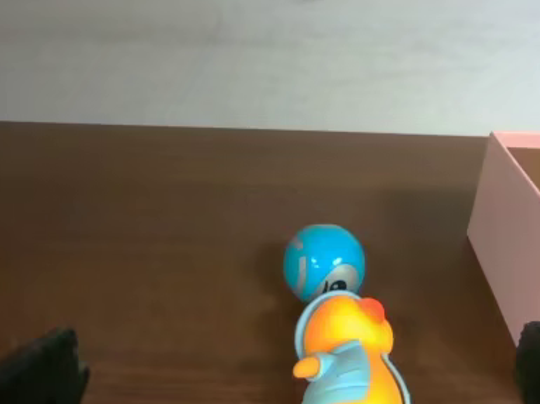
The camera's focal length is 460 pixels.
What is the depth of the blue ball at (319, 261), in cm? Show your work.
Actual span ≈ 5.8 cm
Edge pixels: (284, 270), (363, 252)
Span in the image = √((363 − 284)² + (270 − 252)²) = 81 px
Depth = focal length × actual span ÷ span in the image = 460 × 5.8 ÷ 81 = 32.9 cm
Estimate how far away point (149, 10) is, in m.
0.572
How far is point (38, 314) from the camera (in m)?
0.334
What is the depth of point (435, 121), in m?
0.620
